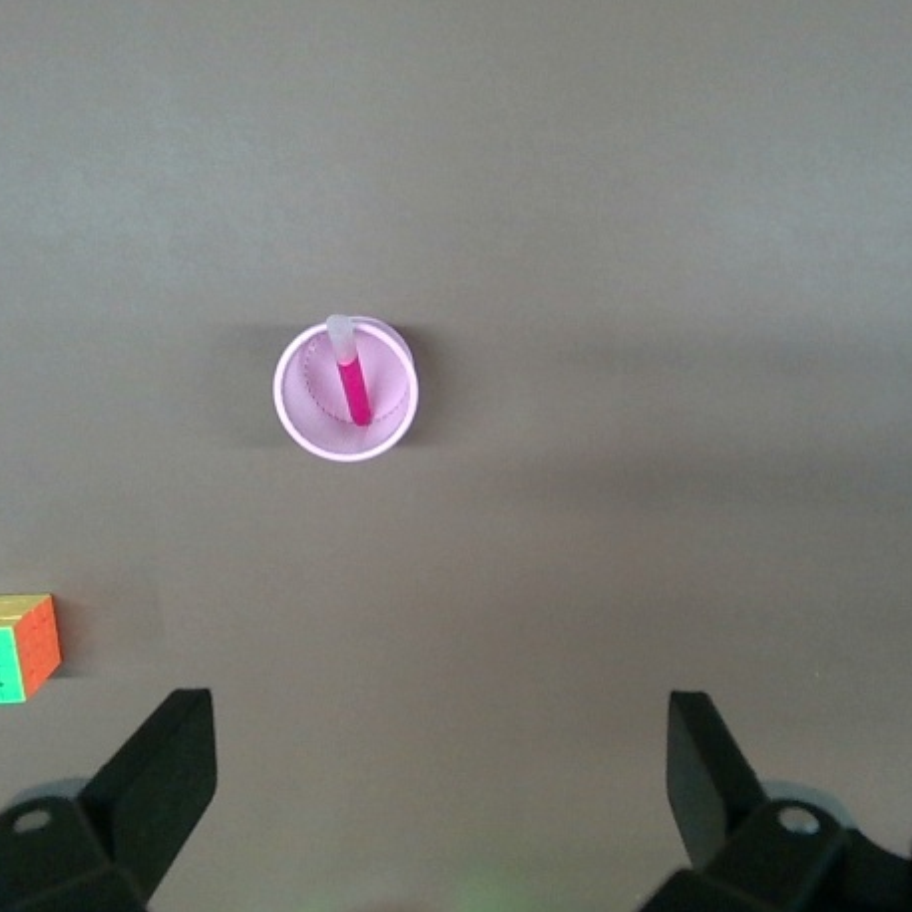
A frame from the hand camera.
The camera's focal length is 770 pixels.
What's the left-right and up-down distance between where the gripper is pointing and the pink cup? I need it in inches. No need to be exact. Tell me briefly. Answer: Translate 5 inches to the left and 2 inches up.
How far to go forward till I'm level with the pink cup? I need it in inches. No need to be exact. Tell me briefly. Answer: 16 inches or so.
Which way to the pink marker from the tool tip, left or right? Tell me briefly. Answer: Left, I think.
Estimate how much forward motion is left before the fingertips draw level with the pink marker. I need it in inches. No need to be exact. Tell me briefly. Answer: The pink marker: 12 inches.
